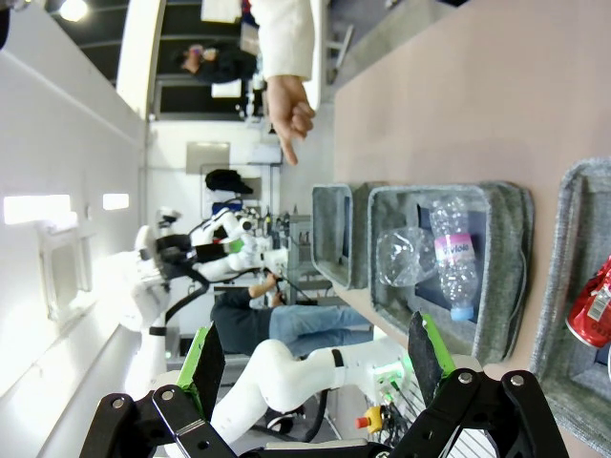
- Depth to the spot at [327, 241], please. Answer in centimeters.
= 96.7
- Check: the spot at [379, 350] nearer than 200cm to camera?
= Yes
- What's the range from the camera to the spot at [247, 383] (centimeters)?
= 83.7
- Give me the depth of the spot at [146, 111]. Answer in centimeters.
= 529.7
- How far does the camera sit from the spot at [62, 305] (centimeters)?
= 240.4
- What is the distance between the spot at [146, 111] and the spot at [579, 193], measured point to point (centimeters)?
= 621.3
